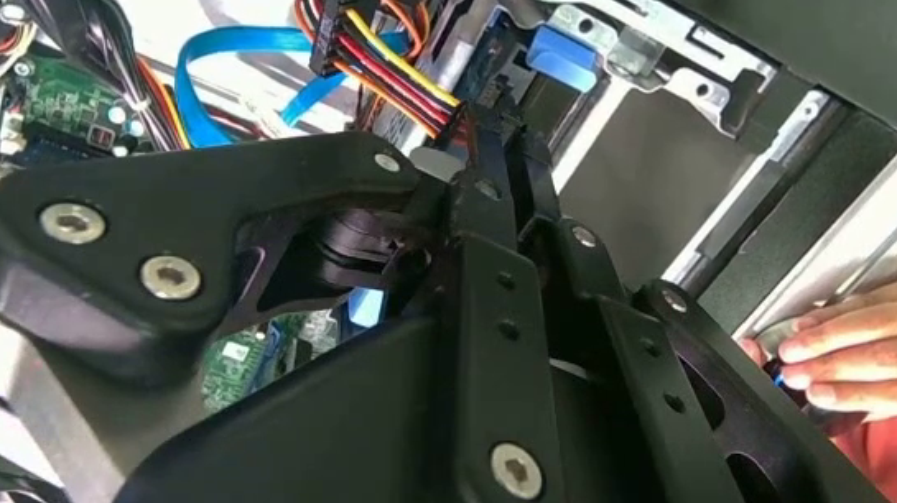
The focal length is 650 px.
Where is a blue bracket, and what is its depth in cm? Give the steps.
Position in the image: (568, 55)
Edge pixels: (529, 42), (598, 73)
Apparent size = sqrt((598 - 529)^2 + (73 - 42)^2) = 76 px
Real size ≈ 1.8 cm
Distance = focal length * real size / apparent size = 650 * 1.8 / 76 = 15.4 cm
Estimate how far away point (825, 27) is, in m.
0.14
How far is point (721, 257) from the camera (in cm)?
17.6
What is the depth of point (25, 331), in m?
0.07
